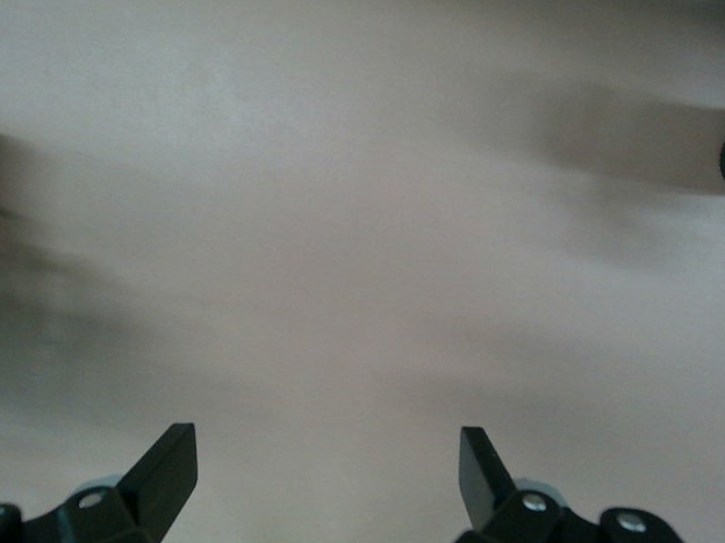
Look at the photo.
distance camera the spot at pixel [207, 28]
[A] 20.5 inches
[B] 4.8 inches
[C] 9.9 inches
[A]
From the camera, how far is the spot at pixel [278, 218]?
[A] 86.1 inches
[B] 34.5 inches
[C] 21.9 inches
[D] 54.5 inches
[C]
Estimate, in the real 3D scene, the distance from the spot at pixel [401, 150] to the spot at pixel [447, 192].
[A] 4.3 inches
[B] 1.4 inches
[C] 2.9 inches
[D] 2.0 inches
[C]
Guess how far the spot at pixel [447, 192] is from the lens.
[A] 21.4 inches
[B] 221.7 inches
[C] 46.6 inches
[D] 101.6 inches
[A]
is the camera less than 35 inches away from the spot at pixel [597, 295]
[A] Yes
[B] No
[A]
What's the depth to the spot at pixel [401, 150]?
[A] 11.8 inches
[B] 37.9 inches
[C] 21.1 inches
[C]
What depth does the camera see the spot at pixel [133, 36] at?
[A] 32.7 inches
[B] 20.7 inches
[C] 81.9 inches
[D] 51.8 inches
[B]
Say whether the spot at pixel [360, 16] is located less than 30 inches from the camera that shot this.
[A] No
[B] Yes
[B]
